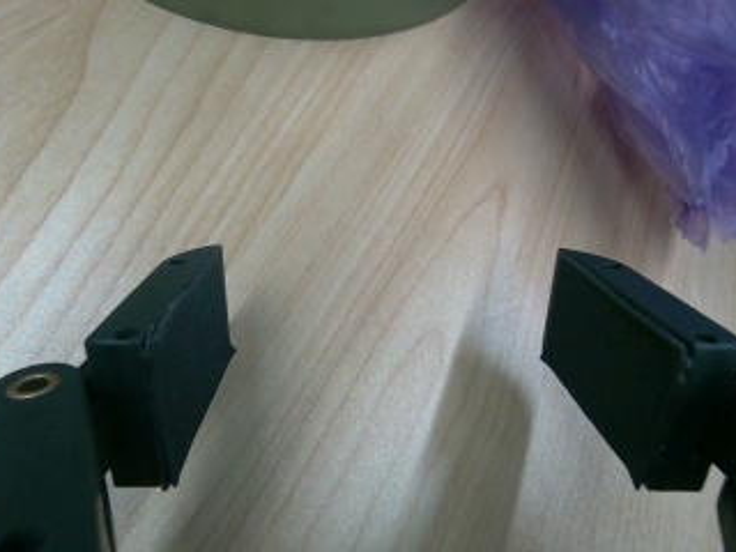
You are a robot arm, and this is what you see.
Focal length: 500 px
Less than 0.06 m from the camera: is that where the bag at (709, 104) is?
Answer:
No
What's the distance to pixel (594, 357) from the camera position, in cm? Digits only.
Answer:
8.7
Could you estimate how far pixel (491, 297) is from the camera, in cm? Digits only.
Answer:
12.3
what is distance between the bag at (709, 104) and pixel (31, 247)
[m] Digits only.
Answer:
0.164
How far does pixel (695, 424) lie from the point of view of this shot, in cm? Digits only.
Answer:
7.2
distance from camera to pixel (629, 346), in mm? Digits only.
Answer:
79
